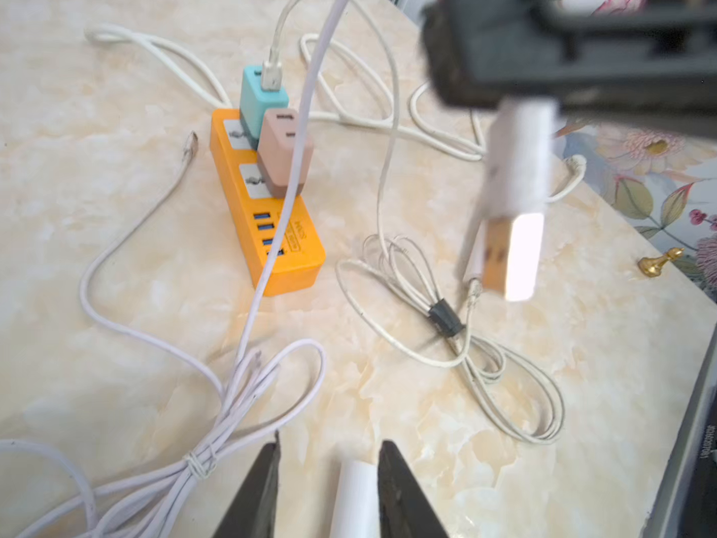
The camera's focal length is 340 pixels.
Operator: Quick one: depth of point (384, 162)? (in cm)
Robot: 37.4
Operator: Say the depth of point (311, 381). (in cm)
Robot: 22.7
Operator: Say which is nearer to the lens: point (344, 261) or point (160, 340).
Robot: point (160, 340)
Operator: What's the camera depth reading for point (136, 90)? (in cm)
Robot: 30.1
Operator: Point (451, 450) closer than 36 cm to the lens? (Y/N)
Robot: Y
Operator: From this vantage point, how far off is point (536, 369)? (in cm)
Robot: 30.4
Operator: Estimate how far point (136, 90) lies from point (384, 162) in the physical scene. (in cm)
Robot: 25.0
